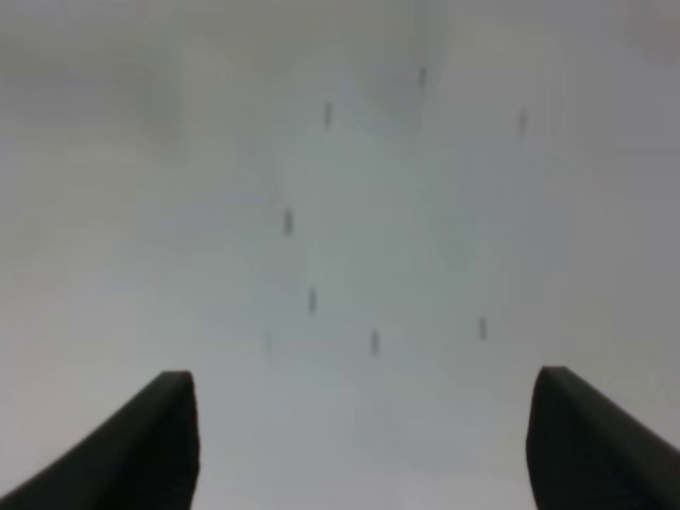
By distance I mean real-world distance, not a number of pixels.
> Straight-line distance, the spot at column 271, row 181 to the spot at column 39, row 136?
Around 2.7 in.
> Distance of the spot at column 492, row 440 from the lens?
Looks like 8.1 in.
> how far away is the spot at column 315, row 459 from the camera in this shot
Approximately 8.0 in.
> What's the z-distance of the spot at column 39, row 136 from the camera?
Looks like 7.5 in.
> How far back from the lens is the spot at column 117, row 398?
I'd say 7.8 in.
